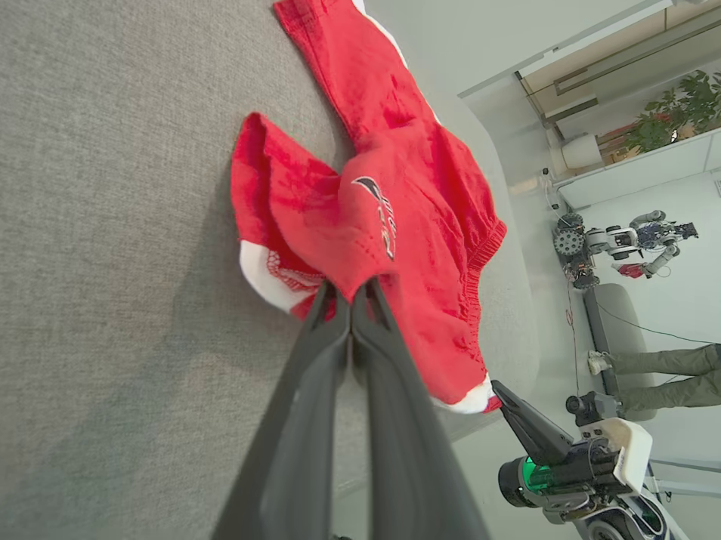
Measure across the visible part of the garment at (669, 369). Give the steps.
True size ~ 34.0 cm
Opposite edges: (668, 350), (673, 406)
Apparent size = sqrt((673 - 668)**2 + (406 - 350)**2) = 56 px
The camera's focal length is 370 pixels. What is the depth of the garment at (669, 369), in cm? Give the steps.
Depth = focal length * true size / apparent size = 370 * 34.0 / 56 = 224.6 cm
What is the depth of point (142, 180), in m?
0.144
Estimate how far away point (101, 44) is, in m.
0.139
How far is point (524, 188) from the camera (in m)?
2.536
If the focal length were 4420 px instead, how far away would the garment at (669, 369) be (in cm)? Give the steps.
Depth = focal length * true size / apparent size = 4420 * 34.0 / 56 = 2683.6 cm
